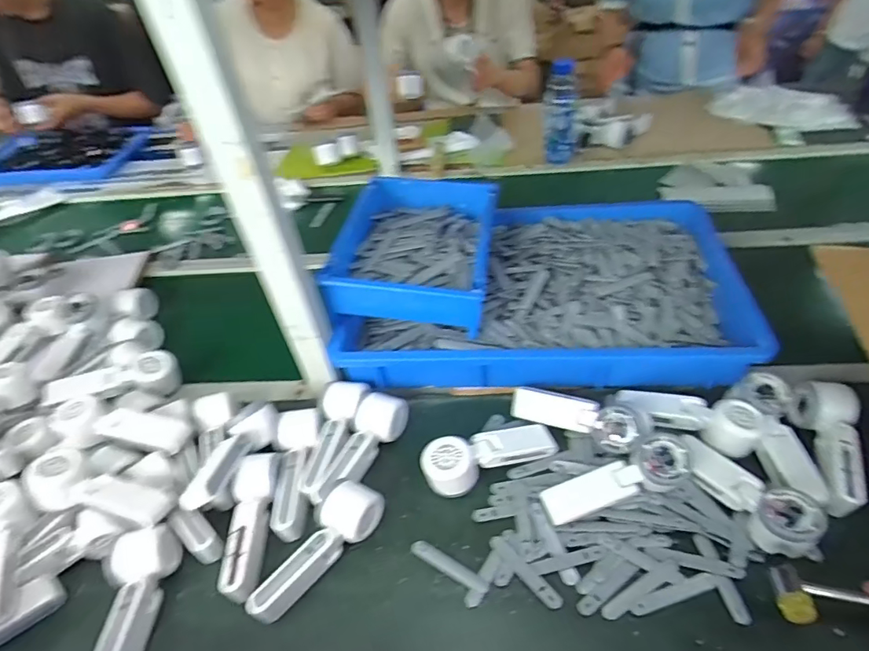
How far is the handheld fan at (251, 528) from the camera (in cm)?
59.0
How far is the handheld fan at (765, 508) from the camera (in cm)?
57.6
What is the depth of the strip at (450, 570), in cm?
56.3
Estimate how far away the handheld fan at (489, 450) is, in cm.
62.4
